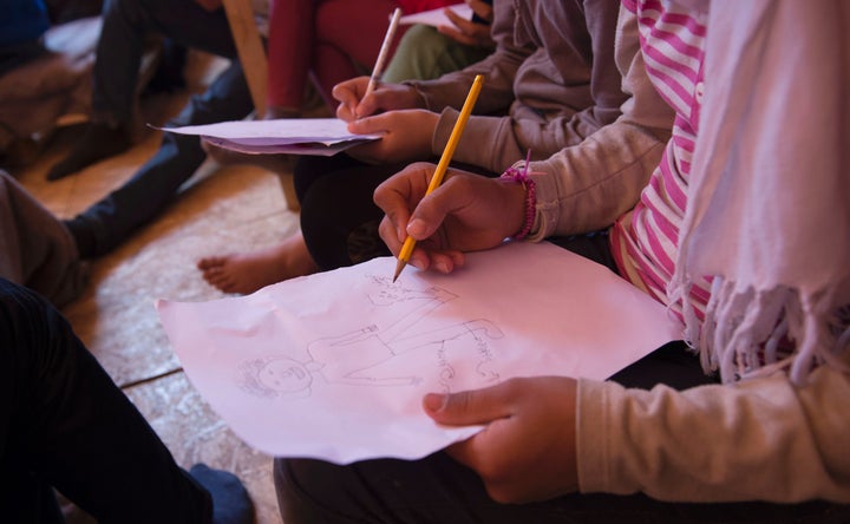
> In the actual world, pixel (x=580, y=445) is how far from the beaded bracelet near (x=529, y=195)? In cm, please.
Approx. 19 cm
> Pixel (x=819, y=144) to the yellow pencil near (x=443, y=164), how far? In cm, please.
Approx. 22 cm
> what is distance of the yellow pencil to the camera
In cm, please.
Approx. 55 cm
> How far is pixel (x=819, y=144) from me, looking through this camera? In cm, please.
Approx. 40 cm
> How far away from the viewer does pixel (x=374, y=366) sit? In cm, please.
Approx. 49 cm
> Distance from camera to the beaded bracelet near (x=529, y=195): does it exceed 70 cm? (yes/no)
No
